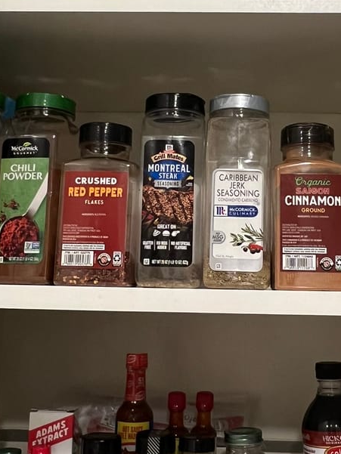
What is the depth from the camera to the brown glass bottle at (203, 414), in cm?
91.8
